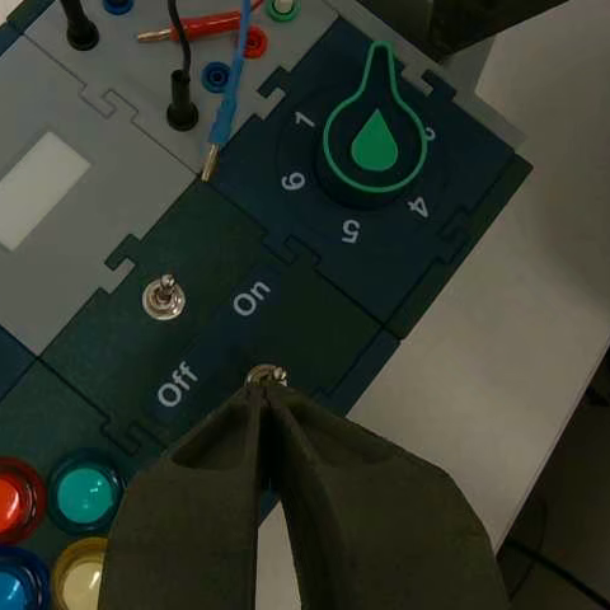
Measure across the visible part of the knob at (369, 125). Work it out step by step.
True span ≈ 4.1 cm
Endpoints: (335, 105), (423, 159)
Span in pixels = √((423 - 335)² + (159 - 105)²) = 103 px
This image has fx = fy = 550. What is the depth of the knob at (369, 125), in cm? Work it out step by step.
Distance = focal length × true span / span in pixels = 550 × 4.1 / 103 = 21.9 cm
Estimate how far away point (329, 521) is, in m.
0.084
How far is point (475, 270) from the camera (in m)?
0.318
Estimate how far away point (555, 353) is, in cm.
31.1
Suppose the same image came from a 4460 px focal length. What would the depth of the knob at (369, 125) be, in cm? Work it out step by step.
Distance = focal length × true span / span in pixels = 4460 × 4.1 / 103 = 177.5 cm
